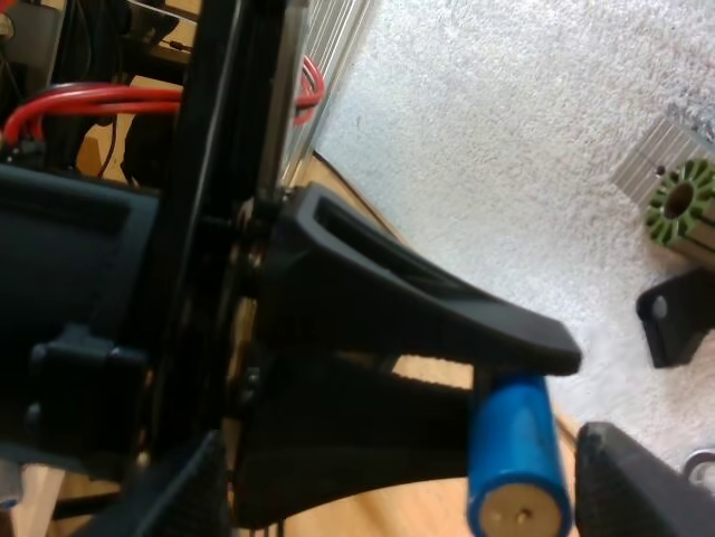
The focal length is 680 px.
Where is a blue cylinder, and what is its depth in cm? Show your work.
Position in the image: (517, 487)
Edge pixels: (469, 455), (559, 455)
Span in pixels = 559 − 469 = 90 px
Physical span ≈ 1.8 cm
Distance from the camera = focal length × physical span ÷ span in pixels = 680 × 1.8 ÷ 90 = 13.6 cm
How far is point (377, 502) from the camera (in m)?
0.527
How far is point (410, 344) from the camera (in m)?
0.144
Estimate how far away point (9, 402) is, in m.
0.134
